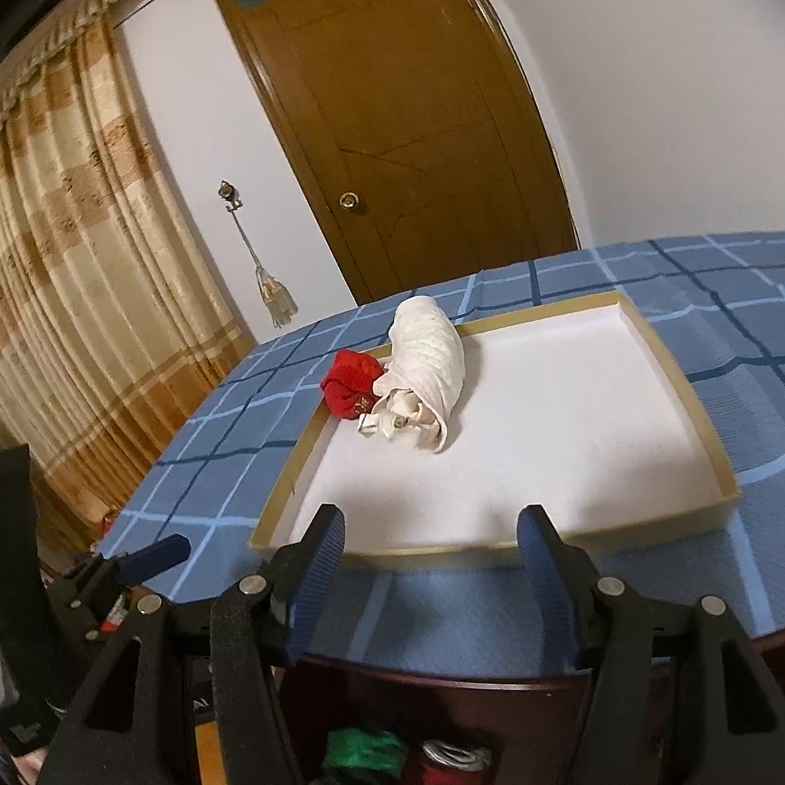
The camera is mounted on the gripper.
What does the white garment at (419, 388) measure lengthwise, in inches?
Measured along its longest side, the white garment at (419, 388) is about 4.9 in.
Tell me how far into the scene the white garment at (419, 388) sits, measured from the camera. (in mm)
The range from the camera to the white garment at (419, 388) is 278 mm.
